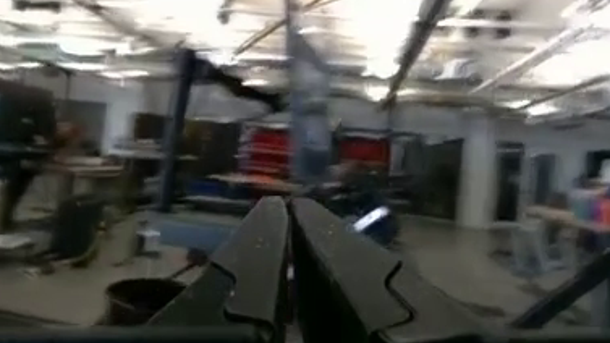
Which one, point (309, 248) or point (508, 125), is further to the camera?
point (508, 125)

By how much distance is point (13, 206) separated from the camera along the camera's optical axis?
4525 mm

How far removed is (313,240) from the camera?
0.087m

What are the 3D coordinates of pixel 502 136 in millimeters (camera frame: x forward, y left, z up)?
(5139, -1830, 338)

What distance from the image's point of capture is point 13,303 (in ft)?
10.899

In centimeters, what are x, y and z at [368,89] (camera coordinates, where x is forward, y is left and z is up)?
(504.1, -58.6, 78.2)

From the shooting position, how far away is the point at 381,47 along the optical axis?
4.989 metres

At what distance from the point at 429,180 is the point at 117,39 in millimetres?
3393

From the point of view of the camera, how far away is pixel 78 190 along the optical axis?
5.166 metres

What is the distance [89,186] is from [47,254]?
96.1 centimetres

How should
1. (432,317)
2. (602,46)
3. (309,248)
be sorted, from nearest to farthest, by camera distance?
(432,317)
(309,248)
(602,46)

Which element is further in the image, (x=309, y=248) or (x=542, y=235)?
(x=542, y=235)

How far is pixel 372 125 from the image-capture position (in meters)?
5.093

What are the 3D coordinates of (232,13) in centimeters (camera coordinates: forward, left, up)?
(503.6, 72.1, 156.0)

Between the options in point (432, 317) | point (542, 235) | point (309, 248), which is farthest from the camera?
point (542, 235)

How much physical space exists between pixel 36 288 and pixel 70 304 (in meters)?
0.410

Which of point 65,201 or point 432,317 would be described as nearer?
point 432,317

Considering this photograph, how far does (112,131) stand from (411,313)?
5.563 meters

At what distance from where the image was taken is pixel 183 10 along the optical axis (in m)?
4.917

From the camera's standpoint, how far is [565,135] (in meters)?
5.150

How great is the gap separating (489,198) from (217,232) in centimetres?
443.7

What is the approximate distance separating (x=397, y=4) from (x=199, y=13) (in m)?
1.878

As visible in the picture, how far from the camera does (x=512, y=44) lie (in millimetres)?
5038
